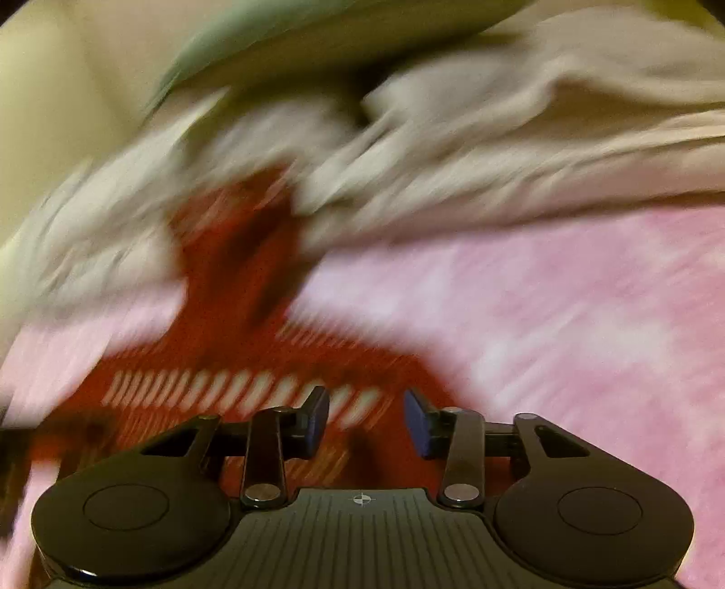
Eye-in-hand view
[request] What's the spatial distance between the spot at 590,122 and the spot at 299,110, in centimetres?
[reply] 25.3 centimetres
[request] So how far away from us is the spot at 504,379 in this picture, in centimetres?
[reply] 16.7 centimetres
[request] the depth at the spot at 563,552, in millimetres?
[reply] 37 millimetres
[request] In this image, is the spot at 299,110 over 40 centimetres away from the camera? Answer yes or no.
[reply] no
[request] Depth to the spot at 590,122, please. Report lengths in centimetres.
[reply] 20.0 centimetres
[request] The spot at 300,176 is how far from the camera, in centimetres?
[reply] 28.0 centimetres
